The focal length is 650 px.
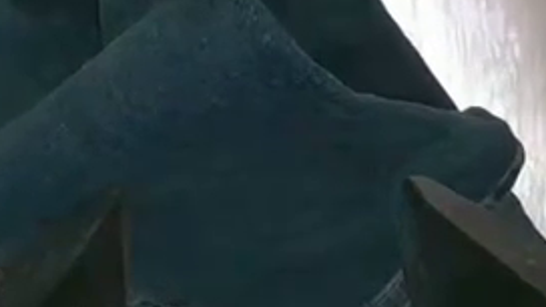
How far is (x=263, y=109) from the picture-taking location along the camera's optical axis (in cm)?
21.7

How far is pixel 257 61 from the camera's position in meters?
0.199

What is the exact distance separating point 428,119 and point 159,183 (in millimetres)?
105

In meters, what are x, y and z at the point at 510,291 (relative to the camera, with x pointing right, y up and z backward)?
(0.026, -0.015, -0.077)

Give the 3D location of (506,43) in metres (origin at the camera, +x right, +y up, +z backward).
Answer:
(0.149, 0.072, -0.431)

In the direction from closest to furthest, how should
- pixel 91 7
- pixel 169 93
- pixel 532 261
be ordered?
pixel 532 261
pixel 169 93
pixel 91 7

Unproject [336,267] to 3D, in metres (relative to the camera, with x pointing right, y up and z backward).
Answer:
(0.029, -0.054, -0.319)

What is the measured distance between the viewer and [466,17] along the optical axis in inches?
16.98

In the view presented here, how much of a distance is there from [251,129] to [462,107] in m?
0.236

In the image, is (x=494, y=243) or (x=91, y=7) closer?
(x=494, y=243)

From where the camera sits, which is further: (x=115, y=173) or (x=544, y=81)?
(x=544, y=81)

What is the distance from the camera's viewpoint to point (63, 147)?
248mm

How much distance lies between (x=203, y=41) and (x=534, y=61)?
11.66 inches

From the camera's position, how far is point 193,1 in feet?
0.674

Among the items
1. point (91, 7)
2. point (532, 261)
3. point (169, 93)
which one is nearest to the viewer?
point (532, 261)

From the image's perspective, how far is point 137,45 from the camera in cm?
22.0

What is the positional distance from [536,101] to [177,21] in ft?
0.968

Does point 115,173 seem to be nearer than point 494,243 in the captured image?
No

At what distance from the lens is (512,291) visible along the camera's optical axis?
0.251ft

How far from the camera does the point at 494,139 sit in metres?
0.278

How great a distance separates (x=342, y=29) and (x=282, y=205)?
4.95 inches

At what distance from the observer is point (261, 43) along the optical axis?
0.638 ft

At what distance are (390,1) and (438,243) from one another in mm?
359
